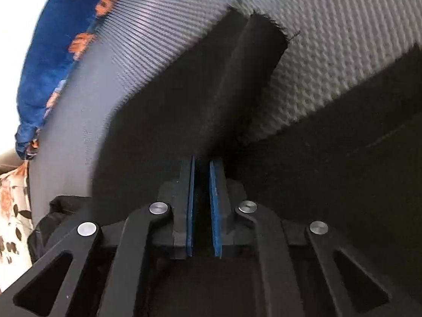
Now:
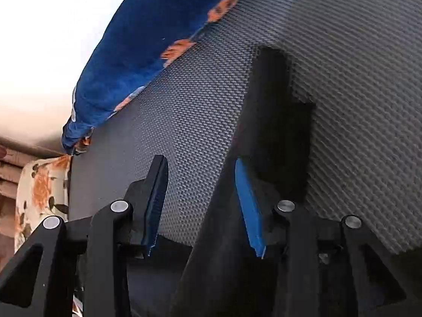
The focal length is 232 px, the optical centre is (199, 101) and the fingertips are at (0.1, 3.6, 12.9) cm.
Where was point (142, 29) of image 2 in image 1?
[53, 31]
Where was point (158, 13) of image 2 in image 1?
[61, 15]
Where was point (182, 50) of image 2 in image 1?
[84, 42]
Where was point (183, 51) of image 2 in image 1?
[85, 43]
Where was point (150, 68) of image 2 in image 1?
[64, 62]
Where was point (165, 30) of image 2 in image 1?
[68, 27]
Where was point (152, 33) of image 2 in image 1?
[59, 32]
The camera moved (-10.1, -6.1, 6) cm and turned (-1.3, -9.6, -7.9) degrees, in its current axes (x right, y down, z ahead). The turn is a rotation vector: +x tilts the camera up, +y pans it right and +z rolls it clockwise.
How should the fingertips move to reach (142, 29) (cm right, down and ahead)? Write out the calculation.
Match in image 1: (53, 31)
Lens distortion: too large to triangulate
Estimated depth ~ 32.2 cm
Right of the camera ~ -8.2 cm
Down from the camera ~ -10.5 cm
From the fingertips = (right, down, depth) - fingertips = (-8.2, -10.5, 32.2) - (0.1, 3.6, 12.9) = (-8.3, -14.1, 19.3) cm
Would the fingertips close on that exact spot? no
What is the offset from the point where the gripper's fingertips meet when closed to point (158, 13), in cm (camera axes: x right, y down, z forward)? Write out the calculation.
Match in image 1: (61, 15)
Lens distortion: too large to triangulate
Estimated depth ~ 30.0 cm
Right of the camera ~ -5.6 cm
Down from the camera ~ -12.1 cm
From the fingertips = (right, down, depth) - fingertips = (-5.6, -12.1, 30.0) - (0.1, 3.6, 12.9) = (-5.7, -15.7, 17.1) cm
Would the fingertips close on that exact spot? no
